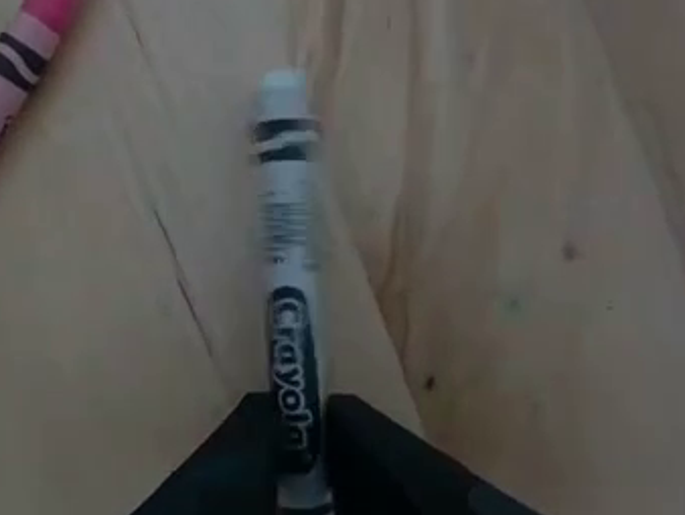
[INFO] fingertips to the pink crayon near (19, 57): 7 centimetres
